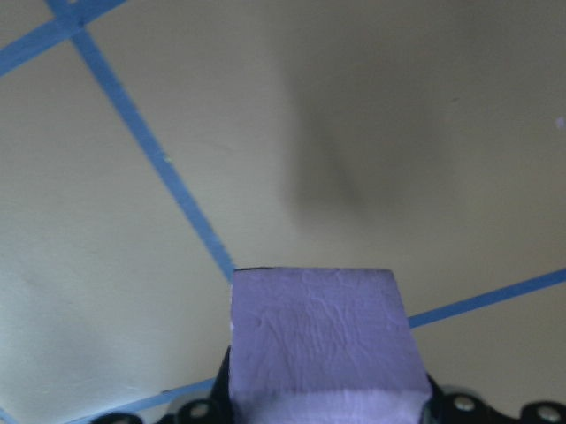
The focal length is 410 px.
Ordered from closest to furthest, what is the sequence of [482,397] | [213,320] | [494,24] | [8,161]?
1. [494,24]
2. [8,161]
3. [213,320]
4. [482,397]

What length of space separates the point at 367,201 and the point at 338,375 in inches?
5.19

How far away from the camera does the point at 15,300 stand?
27.0 cm

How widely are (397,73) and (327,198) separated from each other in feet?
0.241

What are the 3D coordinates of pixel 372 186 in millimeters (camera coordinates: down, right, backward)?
(-13, 47, -224)

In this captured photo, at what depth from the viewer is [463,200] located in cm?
22.5

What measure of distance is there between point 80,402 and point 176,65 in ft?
0.896

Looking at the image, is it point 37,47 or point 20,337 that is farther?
point 20,337

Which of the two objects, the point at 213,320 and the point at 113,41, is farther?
the point at 213,320

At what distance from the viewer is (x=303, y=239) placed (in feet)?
0.792

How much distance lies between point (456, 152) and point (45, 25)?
21.0cm

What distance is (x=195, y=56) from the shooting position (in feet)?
0.638

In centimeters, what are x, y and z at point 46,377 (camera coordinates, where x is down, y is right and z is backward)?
(12.5, -18.1, -30.6)

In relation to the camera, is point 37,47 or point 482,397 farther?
point 482,397

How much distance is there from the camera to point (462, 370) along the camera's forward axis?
28.9cm

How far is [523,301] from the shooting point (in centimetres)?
25.8

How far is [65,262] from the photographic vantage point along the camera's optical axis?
0.836 ft

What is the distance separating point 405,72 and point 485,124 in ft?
0.162

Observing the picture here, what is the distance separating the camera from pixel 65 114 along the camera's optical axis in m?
0.210

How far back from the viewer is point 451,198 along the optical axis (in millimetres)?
225

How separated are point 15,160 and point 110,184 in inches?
2.04

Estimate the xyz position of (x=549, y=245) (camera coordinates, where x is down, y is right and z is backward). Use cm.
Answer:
(2.0, 15.3, -23.7)

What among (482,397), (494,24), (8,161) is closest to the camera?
(494,24)
